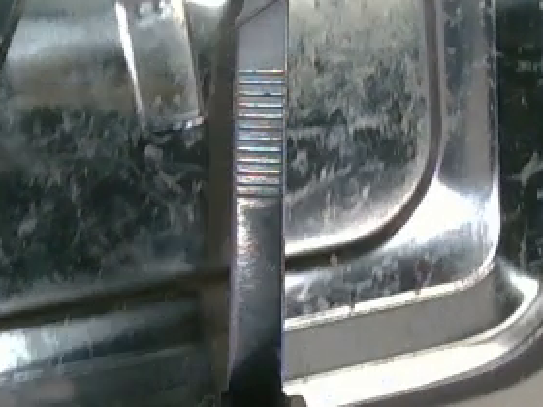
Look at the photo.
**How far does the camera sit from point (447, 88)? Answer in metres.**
0.162 m

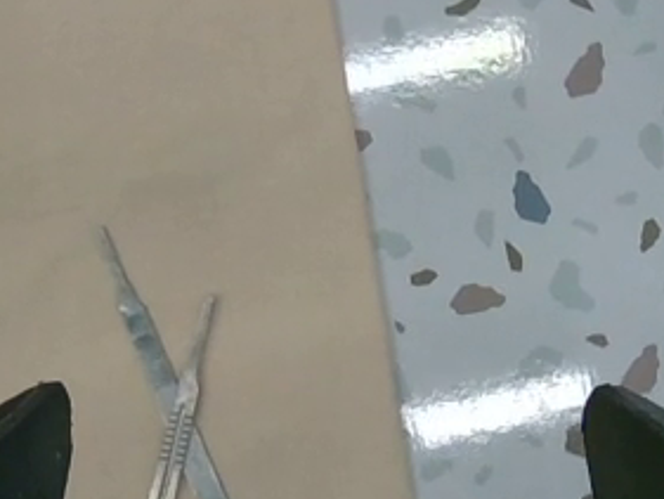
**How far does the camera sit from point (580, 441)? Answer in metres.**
0.366 m

